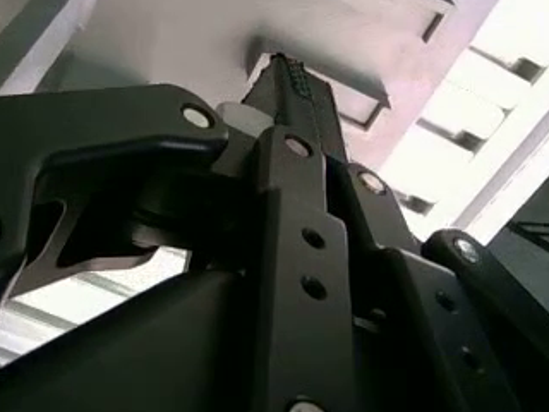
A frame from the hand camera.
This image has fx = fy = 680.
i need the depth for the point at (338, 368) about 3.1 in
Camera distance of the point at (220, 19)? about 10.3 in
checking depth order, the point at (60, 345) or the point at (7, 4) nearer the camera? the point at (60, 345)
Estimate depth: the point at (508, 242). about 54.6 in
